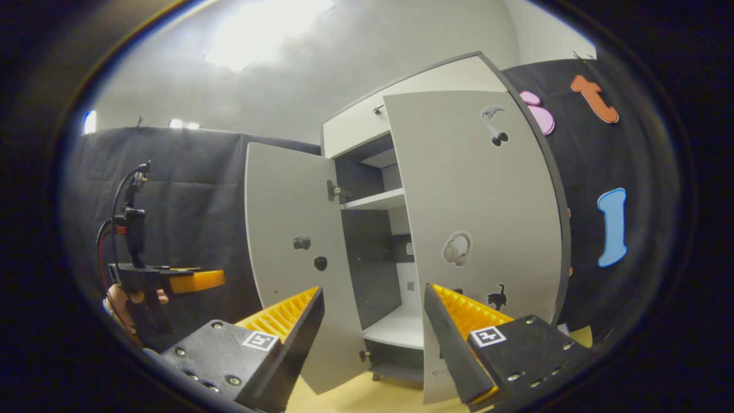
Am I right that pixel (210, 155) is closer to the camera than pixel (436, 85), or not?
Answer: no
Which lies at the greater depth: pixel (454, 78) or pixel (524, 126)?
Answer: pixel (454, 78)
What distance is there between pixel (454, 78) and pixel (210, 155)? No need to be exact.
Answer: approximately 80 cm
